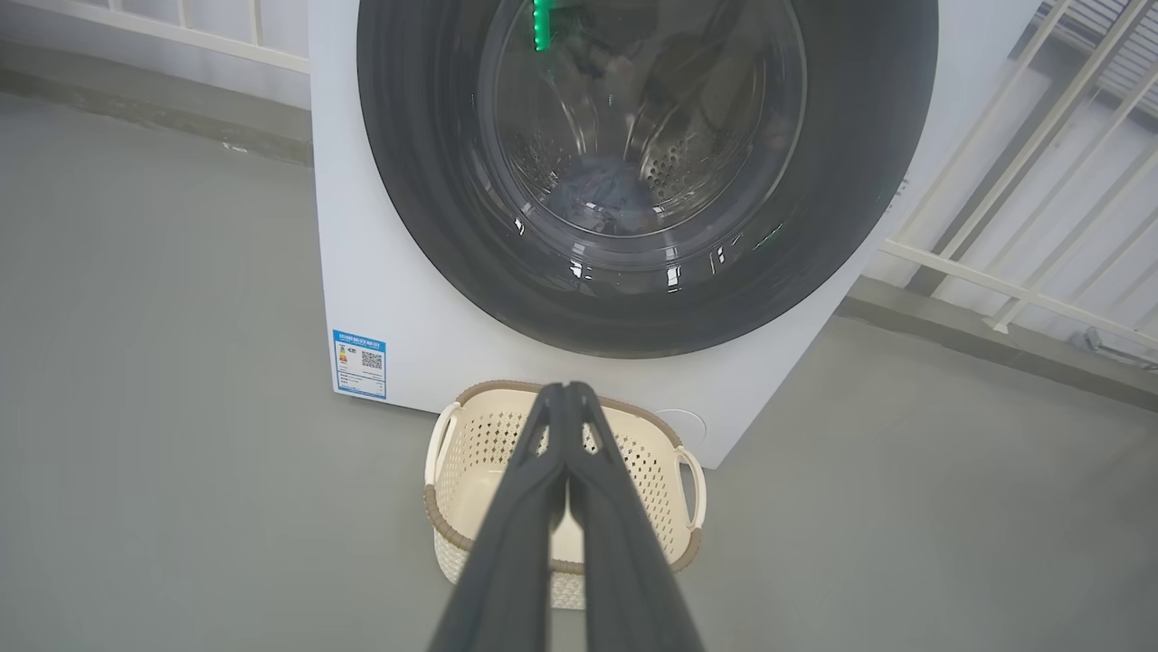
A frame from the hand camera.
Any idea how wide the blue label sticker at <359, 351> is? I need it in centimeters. I'd put it at 6.4 centimeters.
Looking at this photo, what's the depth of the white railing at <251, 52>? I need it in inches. It's about 35.0 inches away.
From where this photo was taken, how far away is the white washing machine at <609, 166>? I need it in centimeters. The depth is 45.1 centimeters.
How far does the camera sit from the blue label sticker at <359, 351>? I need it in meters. 0.555 meters, roughly.
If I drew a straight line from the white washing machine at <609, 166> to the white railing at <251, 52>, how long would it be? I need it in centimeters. Roughly 92.9 centimeters in a straight line.
